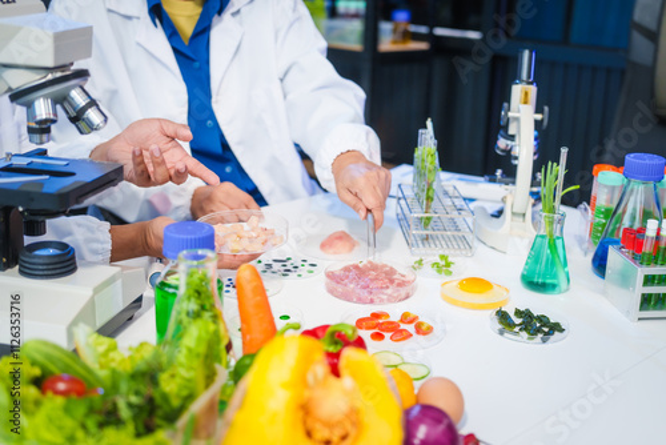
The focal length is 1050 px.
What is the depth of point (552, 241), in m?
1.25
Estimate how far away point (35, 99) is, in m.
1.07
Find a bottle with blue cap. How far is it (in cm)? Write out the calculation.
Position in the image: (171, 271)
Opposite edges: (157, 341), (195, 221)
Span in pixels = √((195 − 157)² + (341 − 221)²) = 126 px
Physical span ≈ 12.3 cm
Distance from the camera = focal length × physical span ÷ span in pixels = 1050 × 12.3 ÷ 126 = 102.5 cm
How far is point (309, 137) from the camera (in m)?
1.66
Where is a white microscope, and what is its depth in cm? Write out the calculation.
Position in the image: (522, 156)
Opposite edges: (506, 252), (530, 52)
Span in pixels = √((530 − 506)² + (252 − 52)²) = 201 px
Physical span ≈ 27.0 cm
Distance from the camera = focal length × physical span ÷ span in pixels = 1050 × 27.0 ÷ 201 = 141.0 cm
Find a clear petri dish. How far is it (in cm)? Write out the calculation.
Position in the image: (369, 281)
Opposite edges: (325, 280), (414, 284)
Span in pixels = √((414 − 325)² + (284 − 280)²) = 89 px
Physical span ≈ 10.6 cm
Distance from the camera = focal length × physical span ÷ span in pixels = 1050 × 10.6 ÷ 89 = 125.1 cm
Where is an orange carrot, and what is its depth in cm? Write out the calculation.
Position in the image: (253, 309)
Opposite edges: (247, 264), (259, 349)
Span in pixels = √((259 − 247)² + (349 − 264)²) = 86 px
Physical span ≈ 8.4 cm
Distance from the camera = focal length × physical span ÷ span in pixels = 1050 × 8.4 ÷ 86 = 102.6 cm
